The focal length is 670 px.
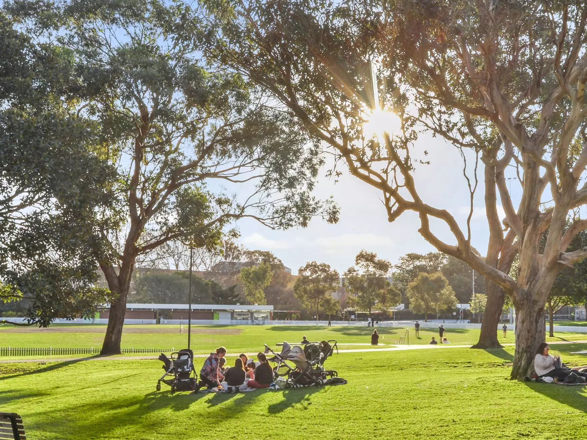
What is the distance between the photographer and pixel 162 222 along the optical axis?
31.1m

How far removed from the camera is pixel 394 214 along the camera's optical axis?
17.8 m

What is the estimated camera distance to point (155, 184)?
3106cm

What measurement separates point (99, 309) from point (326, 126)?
40.8ft

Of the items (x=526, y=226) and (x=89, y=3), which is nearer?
(x=526, y=226)

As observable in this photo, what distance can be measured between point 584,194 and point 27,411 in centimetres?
1381

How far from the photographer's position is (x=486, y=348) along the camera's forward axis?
29.2 meters

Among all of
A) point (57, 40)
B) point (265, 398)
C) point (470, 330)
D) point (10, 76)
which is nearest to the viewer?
point (265, 398)

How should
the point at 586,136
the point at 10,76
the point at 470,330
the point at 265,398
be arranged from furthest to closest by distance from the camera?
the point at 470,330 → the point at 586,136 → the point at 10,76 → the point at 265,398

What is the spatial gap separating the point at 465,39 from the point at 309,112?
4.50 meters

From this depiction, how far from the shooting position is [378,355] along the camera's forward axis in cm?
2784

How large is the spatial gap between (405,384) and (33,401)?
8.70 m

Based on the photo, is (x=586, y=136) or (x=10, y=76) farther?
(x=586, y=136)

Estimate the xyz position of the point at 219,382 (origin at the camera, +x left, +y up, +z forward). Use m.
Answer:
(1.79, -3.95, 16.32)

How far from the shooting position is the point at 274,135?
1211 inches

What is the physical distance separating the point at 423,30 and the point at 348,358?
15100 mm

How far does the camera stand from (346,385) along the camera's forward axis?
55.1 ft

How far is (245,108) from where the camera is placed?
3085 cm

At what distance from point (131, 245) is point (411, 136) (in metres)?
17.3

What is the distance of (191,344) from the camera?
44167 millimetres

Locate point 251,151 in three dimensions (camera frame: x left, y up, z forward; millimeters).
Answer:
(1917, 3154, 31608)

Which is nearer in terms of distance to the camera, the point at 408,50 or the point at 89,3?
the point at 408,50

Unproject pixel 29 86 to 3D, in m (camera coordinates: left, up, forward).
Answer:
(6.60, 3.34, 17.33)
